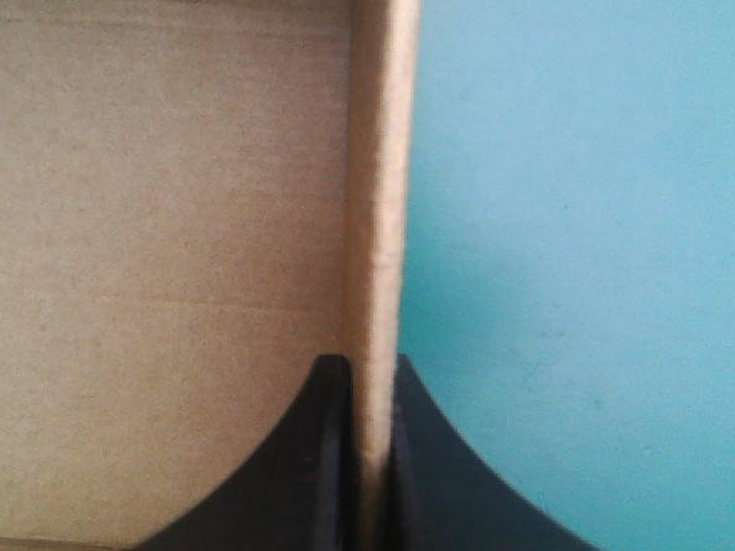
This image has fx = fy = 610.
**Distance of the surface at (83, 495) from the lens? I need it in cm. Just the number.**
19.4

**farther from camera: the surface at (294, 547) than the brown box located at (146, 218)?**
no

**What distance separates the surface at (611, 79) from the camera? I need it in cm. Just the number.**
17.9

**What depth would a depth sensor at the camera report for the surface at (688, 438)? I need it in cm. Just the number.**
19.6

**distance the surface at (83, 495) and the brown box located at (146, 218)
I need it in cm. Just the number.**
9.1

**What's the distance to the surface at (570, 483) from the camera position? I need it in cm. Just the number.**
19.9

**please estimate depth for the surface at (198, 119)
I need it in cm. Just the number.**
16.4

